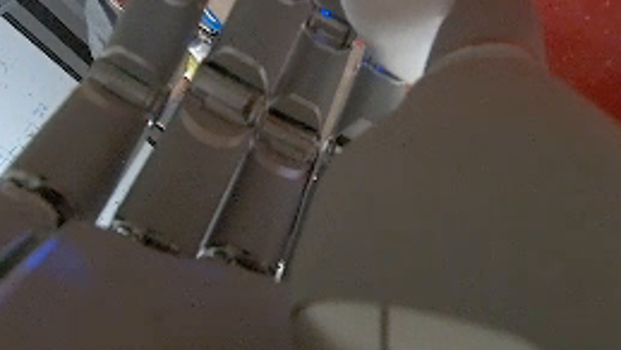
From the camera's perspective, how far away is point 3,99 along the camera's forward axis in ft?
5.755

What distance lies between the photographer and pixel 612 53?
0.170 metres

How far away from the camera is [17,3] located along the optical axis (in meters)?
1.678

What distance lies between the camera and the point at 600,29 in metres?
0.173
